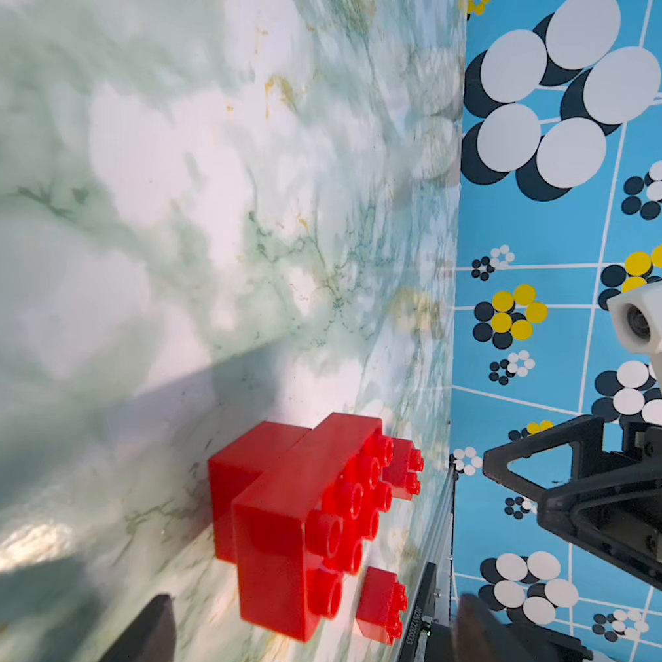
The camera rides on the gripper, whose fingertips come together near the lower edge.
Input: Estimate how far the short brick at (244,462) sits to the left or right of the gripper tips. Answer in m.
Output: Just about 0.018 m left.
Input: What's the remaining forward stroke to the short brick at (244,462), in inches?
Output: About 1.6 in along the axis.
